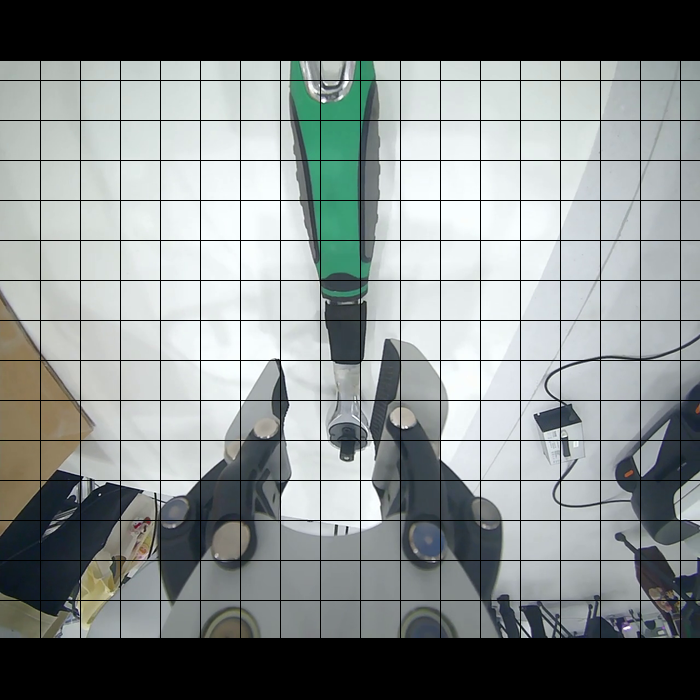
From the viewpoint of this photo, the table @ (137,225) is 128 mm away.
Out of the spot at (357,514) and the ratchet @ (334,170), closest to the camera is the ratchet @ (334,170).
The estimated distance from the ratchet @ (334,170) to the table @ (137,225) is 111 mm.
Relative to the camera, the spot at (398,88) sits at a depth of 85 mm.
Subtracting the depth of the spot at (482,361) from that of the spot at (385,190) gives -44 mm.
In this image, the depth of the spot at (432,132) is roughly 92 mm.
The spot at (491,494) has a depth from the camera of 1209 mm.
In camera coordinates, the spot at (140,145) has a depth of 105 mm.
